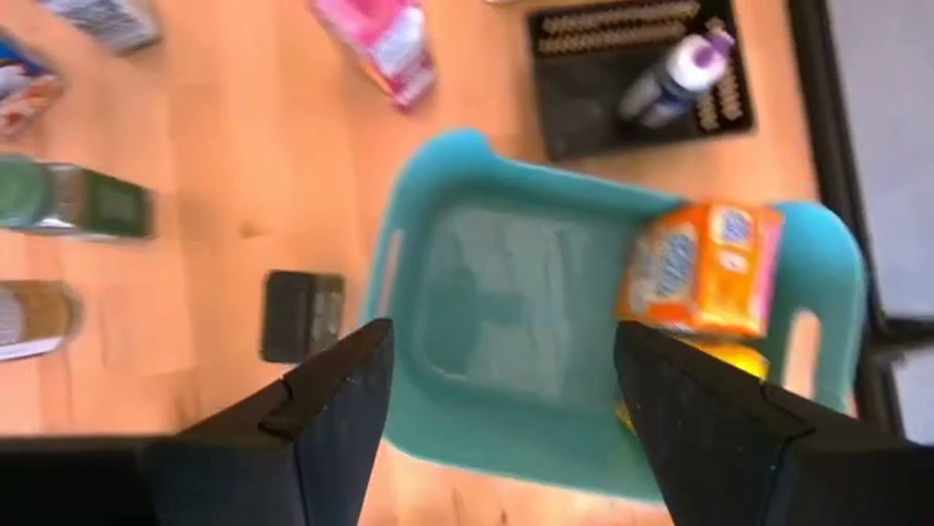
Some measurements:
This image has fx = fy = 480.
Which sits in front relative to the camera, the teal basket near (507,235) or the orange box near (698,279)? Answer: orange box
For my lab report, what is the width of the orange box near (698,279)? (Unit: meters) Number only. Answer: 0.073
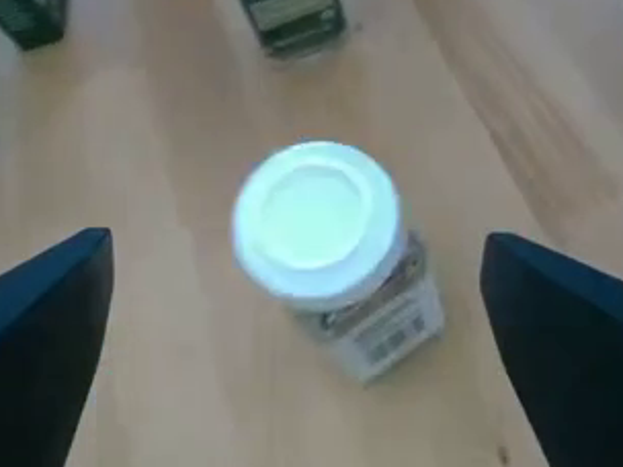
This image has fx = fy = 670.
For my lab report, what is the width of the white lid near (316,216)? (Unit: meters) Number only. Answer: 0.046
